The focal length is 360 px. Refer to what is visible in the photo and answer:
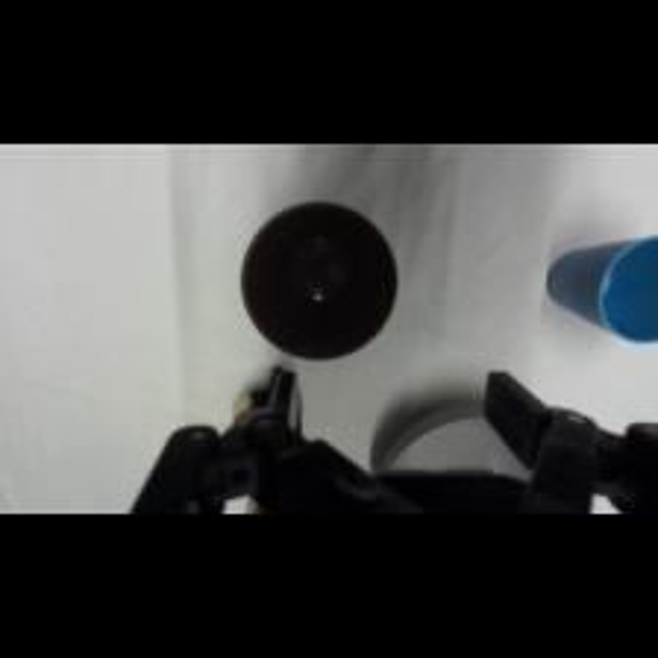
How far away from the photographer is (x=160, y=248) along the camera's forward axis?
0.336 m

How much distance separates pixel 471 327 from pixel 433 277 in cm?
6.4

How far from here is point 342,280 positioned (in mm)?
335

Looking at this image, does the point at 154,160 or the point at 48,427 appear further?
the point at 48,427

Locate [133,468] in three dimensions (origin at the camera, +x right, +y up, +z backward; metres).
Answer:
(-0.216, -0.149, -0.390)

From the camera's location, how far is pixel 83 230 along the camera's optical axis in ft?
1.093

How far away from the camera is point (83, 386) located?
0.368 m

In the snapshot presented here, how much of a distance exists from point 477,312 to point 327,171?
19.5cm

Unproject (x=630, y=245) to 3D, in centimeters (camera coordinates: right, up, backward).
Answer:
(21.3, 6.3, -25.3)

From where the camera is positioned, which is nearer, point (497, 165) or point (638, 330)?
point (638, 330)

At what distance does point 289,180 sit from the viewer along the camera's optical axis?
1.057 feet

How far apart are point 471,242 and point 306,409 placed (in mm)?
232

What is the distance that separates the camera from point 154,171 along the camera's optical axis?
0.321 m

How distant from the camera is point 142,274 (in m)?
0.342

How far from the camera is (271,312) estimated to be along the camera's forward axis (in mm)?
257

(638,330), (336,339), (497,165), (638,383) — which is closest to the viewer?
(336,339)

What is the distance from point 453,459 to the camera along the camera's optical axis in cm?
37.8

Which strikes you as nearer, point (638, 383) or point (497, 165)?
point (497, 165)

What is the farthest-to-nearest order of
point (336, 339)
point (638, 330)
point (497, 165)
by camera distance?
point (497, 165), point (638, 330), point (336, 339)

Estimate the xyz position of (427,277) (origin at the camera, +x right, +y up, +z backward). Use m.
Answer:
(0.093, 0.054, -0.341)

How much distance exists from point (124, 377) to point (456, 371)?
340 millimetres

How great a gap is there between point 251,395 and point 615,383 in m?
0.369

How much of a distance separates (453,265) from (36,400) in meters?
0.448
